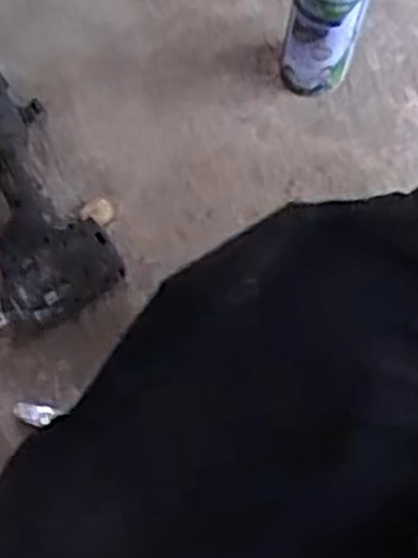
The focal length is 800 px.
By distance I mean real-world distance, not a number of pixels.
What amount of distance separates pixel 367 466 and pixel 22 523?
178 millimetres

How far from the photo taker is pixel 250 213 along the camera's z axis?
79.0 cm

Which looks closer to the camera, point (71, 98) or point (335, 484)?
point (335, 484)

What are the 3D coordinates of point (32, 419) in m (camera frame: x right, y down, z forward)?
(-0.157, 0.124, 0.695)

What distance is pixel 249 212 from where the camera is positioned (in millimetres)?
790

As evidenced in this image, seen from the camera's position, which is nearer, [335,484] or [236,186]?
[335,484]

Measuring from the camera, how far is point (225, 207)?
0.787m

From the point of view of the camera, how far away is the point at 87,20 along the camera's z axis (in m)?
0.881

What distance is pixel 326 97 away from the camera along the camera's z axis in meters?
0.849

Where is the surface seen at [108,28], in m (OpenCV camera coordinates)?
(-0.107, -0.263, 0.886)

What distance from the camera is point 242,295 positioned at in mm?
398

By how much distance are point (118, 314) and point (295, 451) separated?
41.5 centimetres

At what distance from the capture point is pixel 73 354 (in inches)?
29.00

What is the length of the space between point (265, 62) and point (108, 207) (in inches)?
9.44

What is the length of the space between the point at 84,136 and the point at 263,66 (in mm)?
204

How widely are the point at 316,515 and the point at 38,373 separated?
42.1 cm

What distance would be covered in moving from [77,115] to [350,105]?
0.280 metres

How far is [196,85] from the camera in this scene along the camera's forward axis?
882 mm

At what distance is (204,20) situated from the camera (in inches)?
35.44

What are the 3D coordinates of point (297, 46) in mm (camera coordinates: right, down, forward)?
(83, -220, 811)
